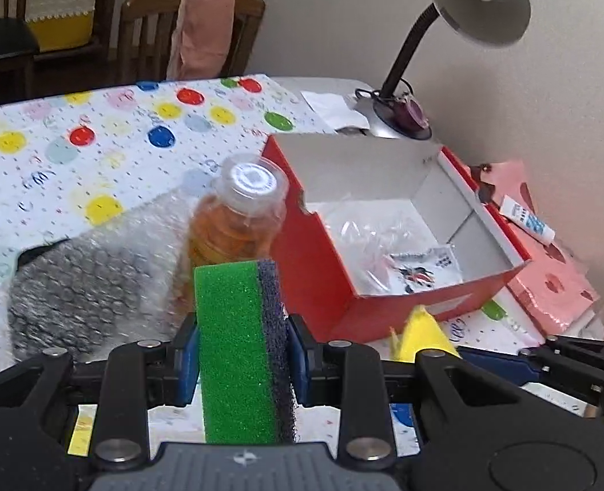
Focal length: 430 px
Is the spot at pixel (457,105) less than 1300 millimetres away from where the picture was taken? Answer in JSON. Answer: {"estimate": true}
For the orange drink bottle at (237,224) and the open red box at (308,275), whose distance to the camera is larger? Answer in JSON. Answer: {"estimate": "open red box"}
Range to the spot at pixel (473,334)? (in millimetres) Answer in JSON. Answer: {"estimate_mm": 508}
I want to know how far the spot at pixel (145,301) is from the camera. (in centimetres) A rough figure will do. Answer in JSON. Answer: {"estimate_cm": 31}
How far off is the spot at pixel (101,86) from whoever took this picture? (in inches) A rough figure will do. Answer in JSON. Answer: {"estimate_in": 67}
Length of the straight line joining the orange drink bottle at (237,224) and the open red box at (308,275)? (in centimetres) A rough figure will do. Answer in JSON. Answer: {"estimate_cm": 14}
